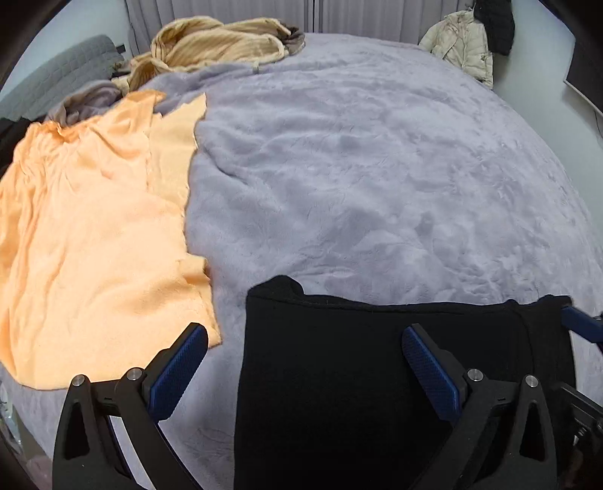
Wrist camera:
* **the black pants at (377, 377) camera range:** 3.8 in.
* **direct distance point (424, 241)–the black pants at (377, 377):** 5.2 in.
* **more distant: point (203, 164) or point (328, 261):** Point (203, 164).
